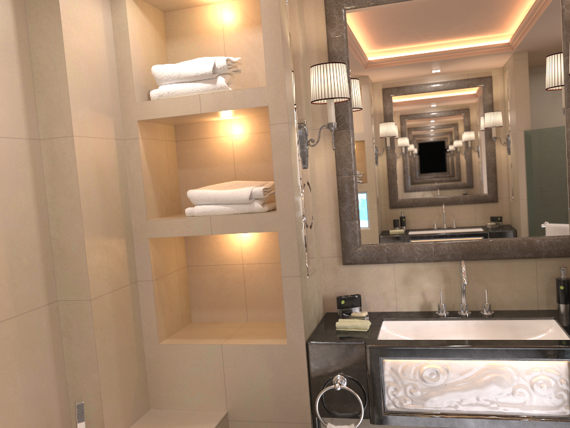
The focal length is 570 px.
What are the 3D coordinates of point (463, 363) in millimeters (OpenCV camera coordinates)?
(697, 583, 2219)

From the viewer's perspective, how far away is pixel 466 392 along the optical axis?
2.22 metres

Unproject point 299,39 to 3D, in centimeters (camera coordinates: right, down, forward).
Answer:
(6, -80, 260)

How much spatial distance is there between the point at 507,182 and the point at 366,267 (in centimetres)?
76

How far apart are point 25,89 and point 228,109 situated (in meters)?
0.79

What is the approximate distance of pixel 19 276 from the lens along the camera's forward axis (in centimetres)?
204

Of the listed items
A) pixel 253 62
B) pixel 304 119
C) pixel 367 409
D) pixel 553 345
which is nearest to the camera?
pixel 553 345

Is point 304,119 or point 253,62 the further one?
point 253,62

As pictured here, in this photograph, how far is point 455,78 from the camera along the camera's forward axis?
2610 millimetres

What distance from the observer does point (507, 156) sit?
8.48ft

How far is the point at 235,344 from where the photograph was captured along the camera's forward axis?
2473 millimetres

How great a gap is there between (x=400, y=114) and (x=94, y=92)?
1.38 m

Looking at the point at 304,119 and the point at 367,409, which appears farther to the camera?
the point at 304,119

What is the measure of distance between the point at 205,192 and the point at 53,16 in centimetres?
92

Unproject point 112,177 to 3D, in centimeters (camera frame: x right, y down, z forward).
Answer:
(-74, -15, 241)

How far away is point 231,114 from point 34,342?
1.25 m

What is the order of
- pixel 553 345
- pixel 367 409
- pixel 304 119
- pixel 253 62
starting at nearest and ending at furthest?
pixel 553 345
pixel 367 409
pixel 304 119
pixel 253 62

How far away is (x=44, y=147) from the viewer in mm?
2198

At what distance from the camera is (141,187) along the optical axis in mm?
2519

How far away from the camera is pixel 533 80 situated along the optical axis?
2530mm

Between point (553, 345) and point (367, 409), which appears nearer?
point (553, 345)

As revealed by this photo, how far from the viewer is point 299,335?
240cm

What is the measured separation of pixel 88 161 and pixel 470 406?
1.79 meters
